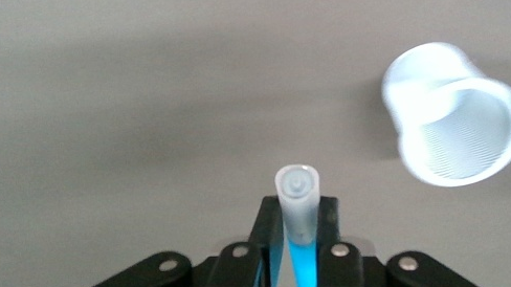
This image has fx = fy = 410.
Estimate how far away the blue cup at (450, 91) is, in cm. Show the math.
Actual span ≈ 12.8 cm
Edge pixels: (436, 42), (478, 182)
Apparent span = sqrt((478 - 436)^2 + (182 - 42)^2) = 146 px
Distance from the camera = focal length * actual span / apparent span = 410 * 12.8 / 146 = 35.9 cm
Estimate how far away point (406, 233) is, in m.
0.459
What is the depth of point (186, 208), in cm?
42.4
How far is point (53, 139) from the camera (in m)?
0.383
